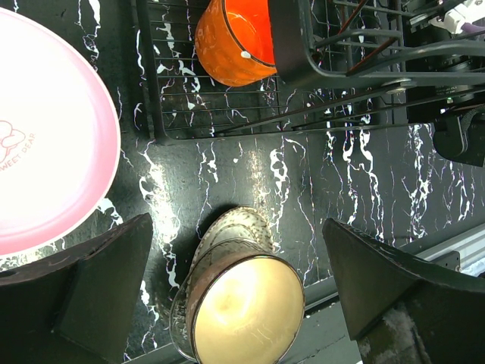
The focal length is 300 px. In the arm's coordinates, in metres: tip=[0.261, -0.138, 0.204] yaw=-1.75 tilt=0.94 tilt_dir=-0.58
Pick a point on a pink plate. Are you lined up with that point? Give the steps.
Pink plate: pixel (59, 128)
Where the gripper would land if lowered vertically: (156, 197)
Gap right in the image ~ -0.090 m
Gap up in the image ~ 0.066 m
Image right, in the arm's axes = (cos(yaw), sin(yaw)) = (cos(-1.75), sin(-1.75)) = (-0.178, -0.984)
Image up, in the arm's axes = (-sin(yaw), cos(yaw)) = (0.984, -0.178)
Move = gap right * image right + gap up * image up = -0.090 * (-0.178, -0.984) + 0.066 * (0.984, -0.178) = (0.081, 0.077) m
Target = tip + move = (0.261, -0.138) + (0.081, 0.077) = (0.342, -0.061) m
Distance to move = sqrt(0.081**2 + 0.077**2) = 0.112 m
Lined up (within 0.02 m)? 0.112 >= 0.02, so no
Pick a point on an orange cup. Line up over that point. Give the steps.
Orange cup: pixel (233, 33)
Where the gripper would land if lowered vertically: (156, 197)
Gap right in the image ~ 0.035 m
Gap up in the image ~ 0.137 m
Image right, in the arm's axes = (cos(yaw), sin(yaw)) = (cos(-1.75), sin(-1.75)) = (-0.178, -0.984)
Image up, in the arm's axes = (-sin(yaw), cos(yaw)) = (0.984, -0.178)
Move = gap right * image right + gap up * image up = 0.035 * (-0.178, -0.984) + 0.137 * (0.984, -0.178) = (0.129, -0.059) m
Target = tip + move = (0.261, -0.138) + (0.129, -0.059) = (0.390, -0.197) m
Distance to move = sqrt(0.129**2 + (-0.059)**2) = 0.142 m
Lined up to begin with (within 0.02 m)? 0.142 >= 0.02, so no
